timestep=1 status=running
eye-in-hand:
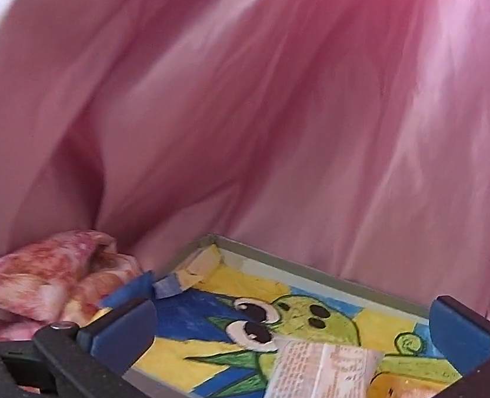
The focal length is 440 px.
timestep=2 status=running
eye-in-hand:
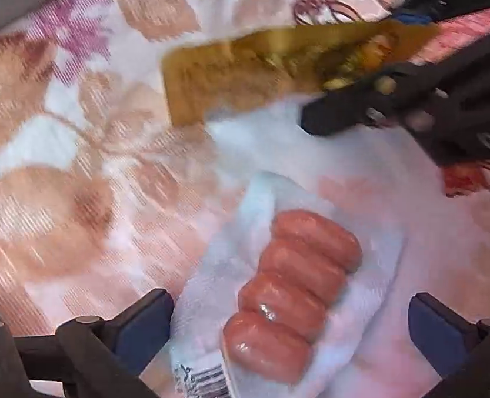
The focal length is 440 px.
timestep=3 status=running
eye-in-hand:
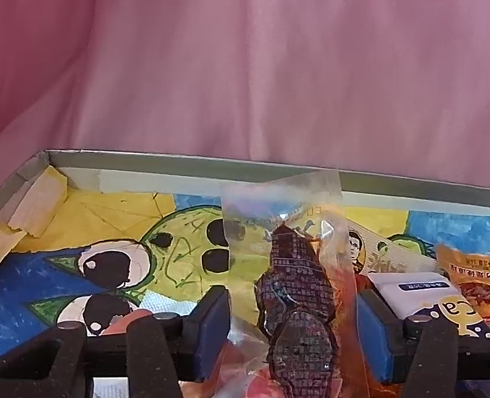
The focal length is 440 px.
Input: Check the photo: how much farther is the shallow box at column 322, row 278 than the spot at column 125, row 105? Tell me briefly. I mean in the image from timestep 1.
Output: Roughly 92 mm.
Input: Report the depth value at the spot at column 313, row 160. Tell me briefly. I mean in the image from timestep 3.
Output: Its depth is about 269 mm.
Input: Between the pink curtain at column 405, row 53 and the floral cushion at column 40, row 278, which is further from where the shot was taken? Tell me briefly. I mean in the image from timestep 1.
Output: Looks like the pink curtain.
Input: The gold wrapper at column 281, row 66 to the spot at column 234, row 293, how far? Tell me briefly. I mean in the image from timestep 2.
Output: I get 82 mm.
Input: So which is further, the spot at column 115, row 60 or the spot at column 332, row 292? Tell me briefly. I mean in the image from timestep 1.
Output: The spot at column 332, row 292 is deeper.
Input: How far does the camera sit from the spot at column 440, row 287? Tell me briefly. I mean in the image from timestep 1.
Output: 453 mm or so.
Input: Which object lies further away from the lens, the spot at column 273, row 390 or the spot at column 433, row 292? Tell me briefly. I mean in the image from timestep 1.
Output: The spot at column 433, row 292 lies farther out.
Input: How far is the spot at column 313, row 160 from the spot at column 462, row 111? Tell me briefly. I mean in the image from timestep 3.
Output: Somewhere around 96 mm.
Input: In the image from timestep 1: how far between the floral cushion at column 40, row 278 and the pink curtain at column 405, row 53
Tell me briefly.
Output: approx 433 mm
